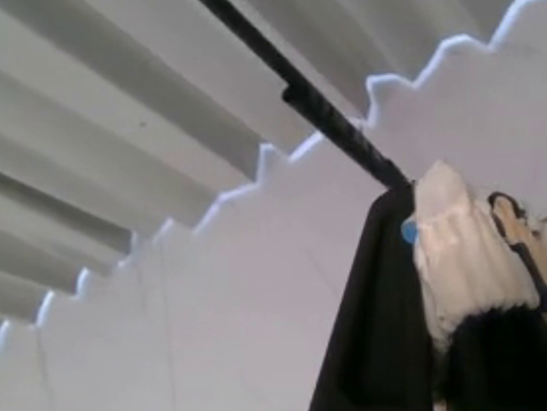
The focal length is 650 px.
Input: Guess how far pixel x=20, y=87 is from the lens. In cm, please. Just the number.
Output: 130.1
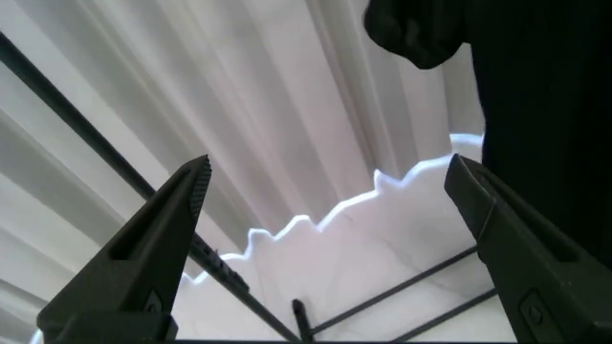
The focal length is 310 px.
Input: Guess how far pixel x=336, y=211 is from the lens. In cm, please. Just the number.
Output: 128.2
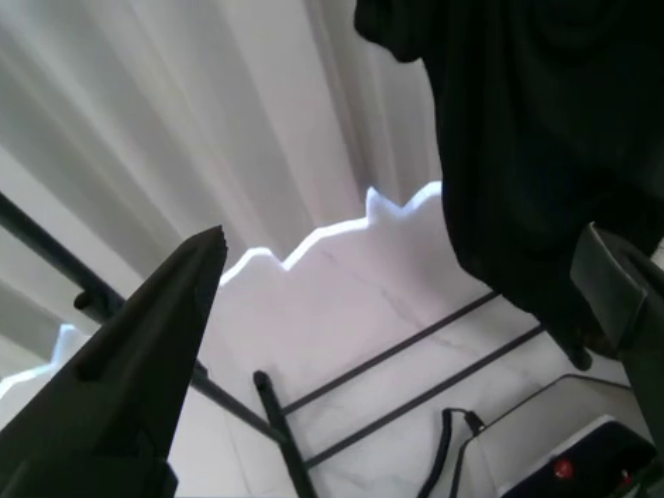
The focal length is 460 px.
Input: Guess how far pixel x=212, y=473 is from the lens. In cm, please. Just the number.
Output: 104.9
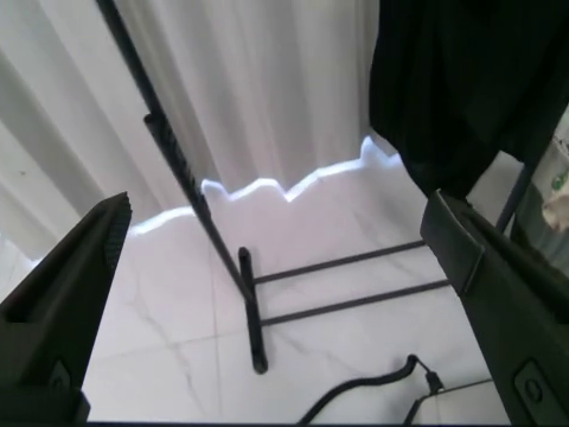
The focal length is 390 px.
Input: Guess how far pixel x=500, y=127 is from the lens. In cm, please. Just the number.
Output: 60.2
